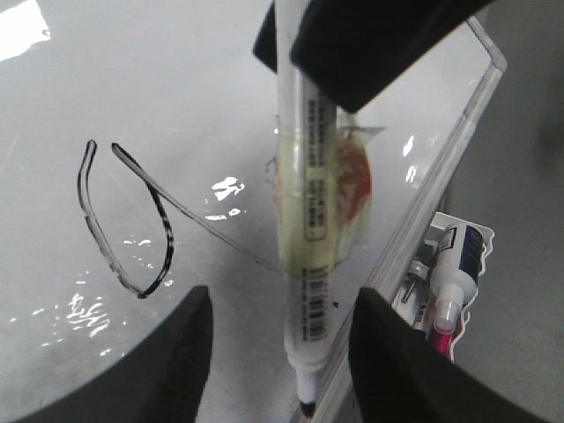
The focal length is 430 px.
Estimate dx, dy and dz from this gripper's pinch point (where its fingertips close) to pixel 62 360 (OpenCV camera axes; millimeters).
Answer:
(-80, 28, 43)

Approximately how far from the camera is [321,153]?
0.107m

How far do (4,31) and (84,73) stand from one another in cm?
3.4

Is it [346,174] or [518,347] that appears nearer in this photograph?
[346,174]

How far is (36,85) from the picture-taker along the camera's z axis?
0.185 metres

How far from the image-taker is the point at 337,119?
0.113m

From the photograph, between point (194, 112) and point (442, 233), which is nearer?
point (194, 112)

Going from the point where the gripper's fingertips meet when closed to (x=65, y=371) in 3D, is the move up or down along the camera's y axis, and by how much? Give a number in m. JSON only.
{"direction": "down", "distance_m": 0.031}

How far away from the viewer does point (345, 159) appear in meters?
0.120

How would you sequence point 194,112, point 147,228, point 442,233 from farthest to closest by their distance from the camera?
point 442,233
point 194,112
point 147,228

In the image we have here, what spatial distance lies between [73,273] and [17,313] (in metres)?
0.023

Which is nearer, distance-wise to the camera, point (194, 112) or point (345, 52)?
point (345, 52)

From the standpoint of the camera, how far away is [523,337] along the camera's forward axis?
1.235 meters

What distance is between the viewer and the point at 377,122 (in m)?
0.329

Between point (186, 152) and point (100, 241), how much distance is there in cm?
6.2

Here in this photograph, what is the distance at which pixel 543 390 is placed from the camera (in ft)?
3.791

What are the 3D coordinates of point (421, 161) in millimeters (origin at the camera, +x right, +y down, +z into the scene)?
(111, -26, 349)

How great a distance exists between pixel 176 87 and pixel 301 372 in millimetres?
158

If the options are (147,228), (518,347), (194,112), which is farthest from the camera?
(518,347)

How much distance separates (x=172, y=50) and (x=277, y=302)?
0.473ft

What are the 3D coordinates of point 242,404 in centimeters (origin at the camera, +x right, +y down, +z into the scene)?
(-1.8, 9.4, 19.4)

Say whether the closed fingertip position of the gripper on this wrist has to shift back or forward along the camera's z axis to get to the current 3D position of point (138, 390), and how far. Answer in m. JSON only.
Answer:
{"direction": "back", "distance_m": 0.049}

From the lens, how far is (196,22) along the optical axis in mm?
250

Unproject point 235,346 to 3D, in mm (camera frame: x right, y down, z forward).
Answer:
(-22, 71, 201)

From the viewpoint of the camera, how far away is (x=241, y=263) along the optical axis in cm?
21.7

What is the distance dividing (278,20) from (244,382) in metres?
0.158

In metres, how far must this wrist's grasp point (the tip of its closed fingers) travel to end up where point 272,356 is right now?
0.105
